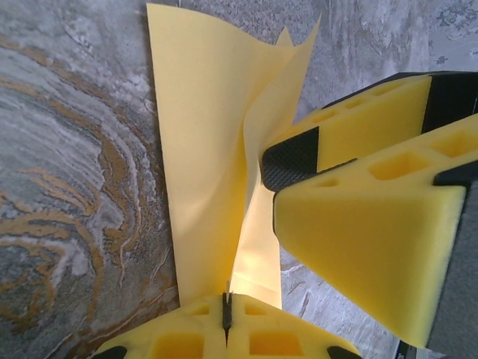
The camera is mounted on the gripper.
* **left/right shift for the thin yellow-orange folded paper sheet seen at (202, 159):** 0.7 cm left
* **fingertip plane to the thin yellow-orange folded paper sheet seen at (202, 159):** 1.9 cm
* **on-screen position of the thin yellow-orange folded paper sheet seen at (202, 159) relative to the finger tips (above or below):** above
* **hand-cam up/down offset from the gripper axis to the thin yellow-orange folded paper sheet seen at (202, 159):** 4.0 cm up
